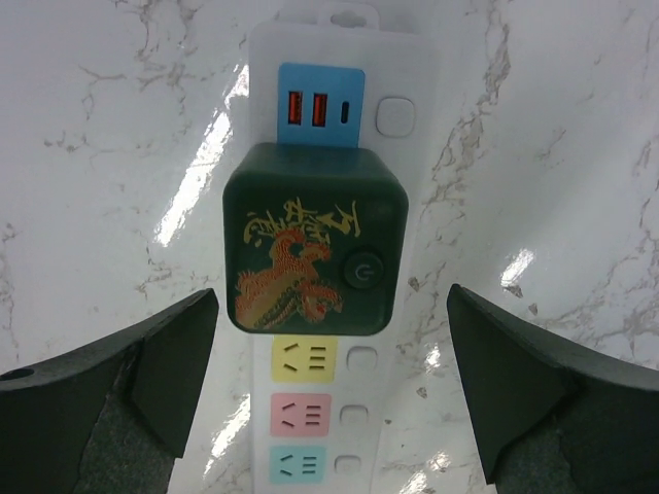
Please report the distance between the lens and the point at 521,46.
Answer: The point at 521,46 sits about 18.6 centimetres away.
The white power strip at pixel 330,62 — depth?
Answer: 15.9 centimetres, roughly.
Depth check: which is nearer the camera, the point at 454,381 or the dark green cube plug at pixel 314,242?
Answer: The dark green cube plug at pixel 314,242 is nearer the lens.
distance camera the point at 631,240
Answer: Approximately 23.2 centimetres.
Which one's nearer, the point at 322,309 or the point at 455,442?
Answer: The point at 322,309, it seems.
